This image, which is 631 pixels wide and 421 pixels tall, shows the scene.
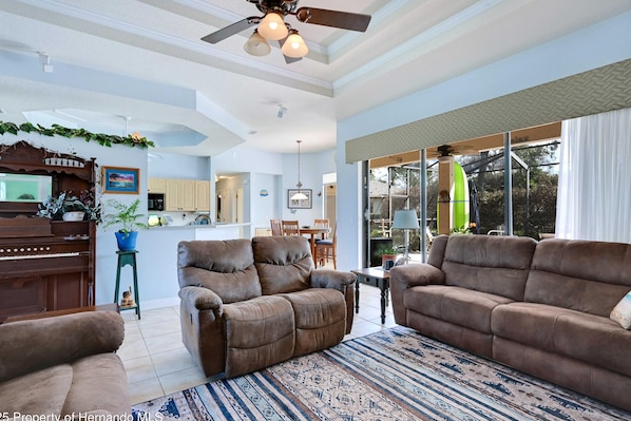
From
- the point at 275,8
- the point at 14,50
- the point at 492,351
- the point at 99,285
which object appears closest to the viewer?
the point at 275,8

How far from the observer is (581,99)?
2.95m

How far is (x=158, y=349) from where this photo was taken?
2871 millimetres

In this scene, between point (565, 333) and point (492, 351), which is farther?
point (492, 351)

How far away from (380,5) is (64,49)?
303 cm

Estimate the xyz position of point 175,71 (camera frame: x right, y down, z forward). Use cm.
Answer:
(-157, -156, 362)

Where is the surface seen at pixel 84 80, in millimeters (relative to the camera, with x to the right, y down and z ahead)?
(-2526, -1419, 3510)

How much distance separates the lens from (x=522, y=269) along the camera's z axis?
116 inches

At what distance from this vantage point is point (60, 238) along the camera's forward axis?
326 centimetres

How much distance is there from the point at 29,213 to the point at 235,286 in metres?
2.39

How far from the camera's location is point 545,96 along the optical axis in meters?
3.18

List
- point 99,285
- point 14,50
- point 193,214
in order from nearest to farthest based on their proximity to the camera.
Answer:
1. point 14,50
2. point 99,285
3. point 193,214

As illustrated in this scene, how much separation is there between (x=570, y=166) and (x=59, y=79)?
5216mm

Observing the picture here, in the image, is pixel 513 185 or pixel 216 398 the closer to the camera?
pixel 216 398

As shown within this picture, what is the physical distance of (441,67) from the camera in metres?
3.64

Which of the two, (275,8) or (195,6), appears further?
(195,6)

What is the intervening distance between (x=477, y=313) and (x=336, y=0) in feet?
9.85

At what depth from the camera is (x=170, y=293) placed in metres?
4.27

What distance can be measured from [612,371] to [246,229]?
7775 mm

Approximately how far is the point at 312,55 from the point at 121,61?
2.05 m

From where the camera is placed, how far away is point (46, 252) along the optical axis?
3.18 m

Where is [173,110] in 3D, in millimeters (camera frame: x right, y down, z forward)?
(-1883, -1325, 4271)

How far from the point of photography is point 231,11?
3.02 m
